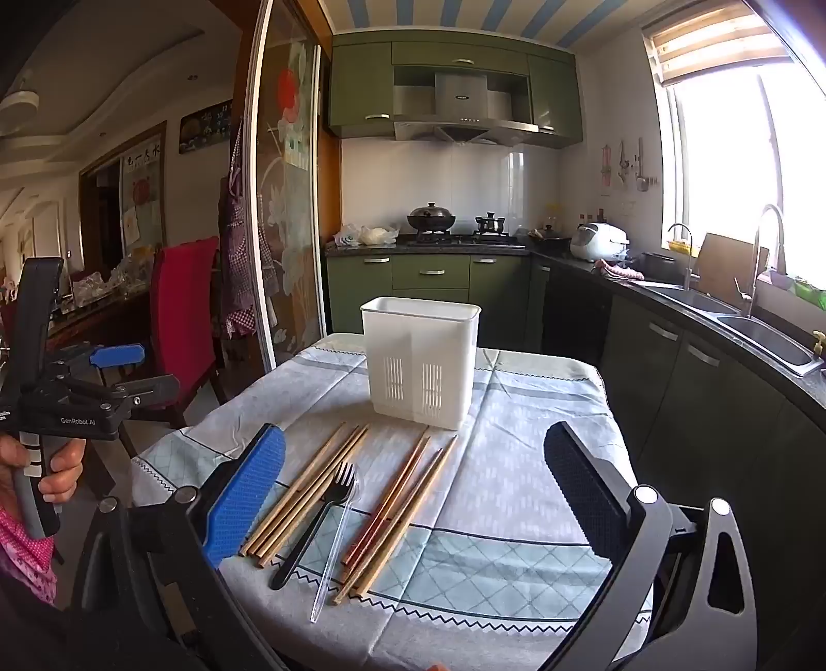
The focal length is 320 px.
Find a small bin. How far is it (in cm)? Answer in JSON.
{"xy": [419, 346], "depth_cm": 37.4}
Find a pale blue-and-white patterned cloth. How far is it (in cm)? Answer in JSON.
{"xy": [494, 572], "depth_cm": 21.4}
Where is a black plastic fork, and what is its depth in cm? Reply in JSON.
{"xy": [339, 490], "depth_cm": 30.8}
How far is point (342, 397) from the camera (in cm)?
48.9
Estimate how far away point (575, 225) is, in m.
1.99
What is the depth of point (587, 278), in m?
1.17
